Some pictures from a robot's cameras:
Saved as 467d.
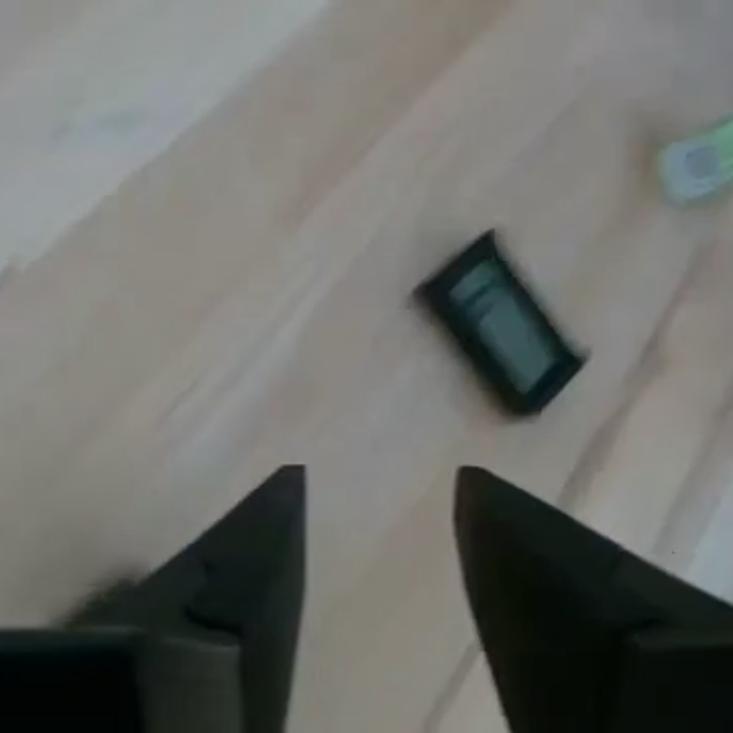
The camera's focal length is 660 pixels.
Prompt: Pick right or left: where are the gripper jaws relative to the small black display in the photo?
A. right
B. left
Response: B

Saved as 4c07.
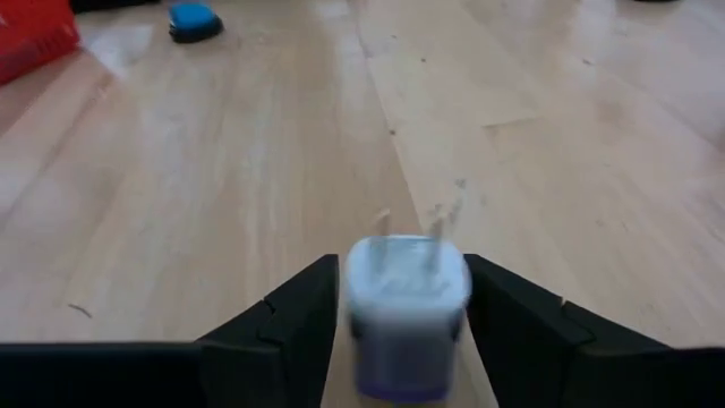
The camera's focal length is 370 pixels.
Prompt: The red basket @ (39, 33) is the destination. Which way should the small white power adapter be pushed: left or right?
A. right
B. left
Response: B

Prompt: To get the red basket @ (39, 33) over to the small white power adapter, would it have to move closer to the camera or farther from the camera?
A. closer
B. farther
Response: A

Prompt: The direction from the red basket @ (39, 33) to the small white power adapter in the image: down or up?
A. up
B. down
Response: B

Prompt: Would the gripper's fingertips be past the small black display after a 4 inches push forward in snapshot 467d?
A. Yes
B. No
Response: B

